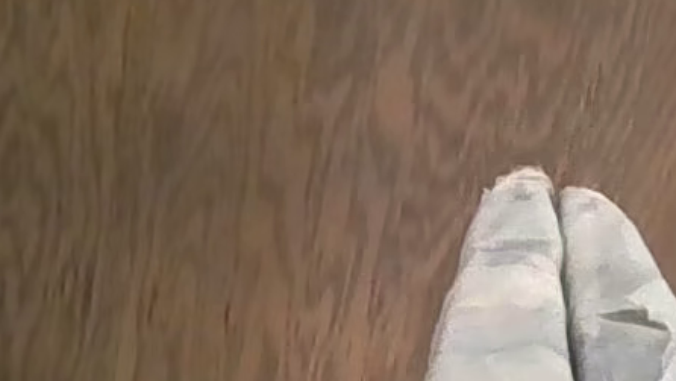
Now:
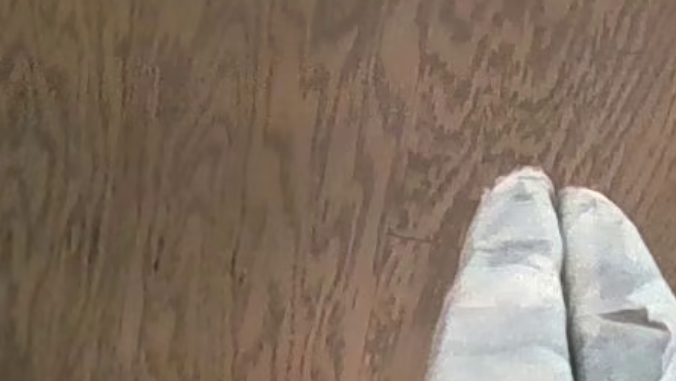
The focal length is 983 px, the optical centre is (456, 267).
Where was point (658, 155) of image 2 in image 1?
[653, 204]
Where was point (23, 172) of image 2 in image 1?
[16, 221]
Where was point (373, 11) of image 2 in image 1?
[367, 59]
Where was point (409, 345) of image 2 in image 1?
out of view
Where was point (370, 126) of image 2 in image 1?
[364, 175]
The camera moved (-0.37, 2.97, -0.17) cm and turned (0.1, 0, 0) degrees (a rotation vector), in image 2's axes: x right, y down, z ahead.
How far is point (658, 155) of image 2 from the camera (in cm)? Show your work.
Match in image 1: (653, 204)
Lens distortion: small
With the camera's turn undone = (653, 204) rotated by (-0.1, 0, 0) degrees = (653, 206)
Disparity in y = 206 - 155 = 51 px
Pixels from centre = 206 - 267 = -61 px
Depth = (focal length × move down - pixels from centre × move ahead) / disparity = (983 × 2.97 - (-61) × (-0.17)) / 51 = (2919.51 - 10.37) / 51 = 2909.14 / 51 = 57.0 cm
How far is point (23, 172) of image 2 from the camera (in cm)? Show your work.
Match in image 1: (16, 221)
Lens distortion: small
With the camera's turn undone = (16, 221) rotated by (-0.1, 0, 0) degrees = (16, 223)
Disparity in y = 223 - 172 = 51 px
Pixels from centre = 223 - 267 = -44 px
Depth = (focal length × move down - pixels from centre × move ahead) / disparity = (983 × 2.97 - (-44) × (-0.17)) / 51 = (2919.51 - 7.48) / 51 = 2912.03 / 51 = 57.1 cm
